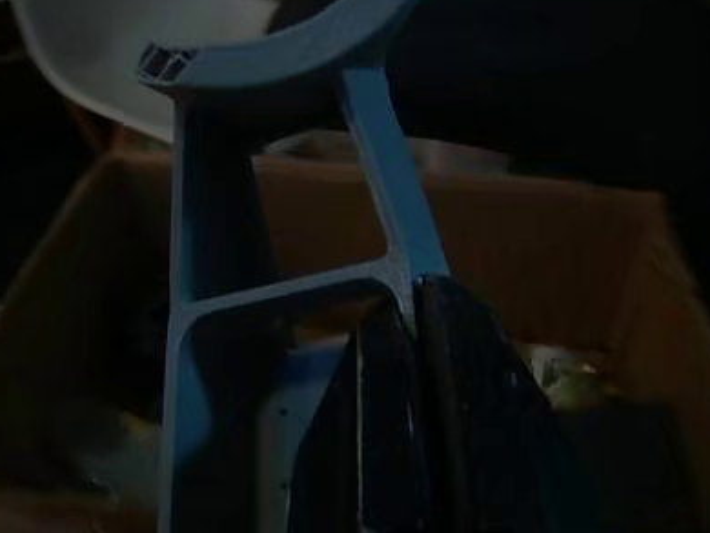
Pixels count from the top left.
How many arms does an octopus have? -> Eight
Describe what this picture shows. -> Dark gripper fingers hold a blue frame-like part with a curved top over an open cardboard box in a dim scene.
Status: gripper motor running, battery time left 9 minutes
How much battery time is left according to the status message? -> 9 minutes
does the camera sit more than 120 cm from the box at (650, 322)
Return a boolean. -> False
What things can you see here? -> A blue frame-like part, dark gripper fingers, an open cardboard box with some unclear items in it, and a pale curved object behind.
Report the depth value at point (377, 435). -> The depth is 7.6 cm.
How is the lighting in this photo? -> Very dark and dim
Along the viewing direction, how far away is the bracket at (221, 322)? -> The bracket at (221, 322) sits about 12.0 cm away.
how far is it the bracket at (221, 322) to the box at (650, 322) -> roughly 44.8 cm
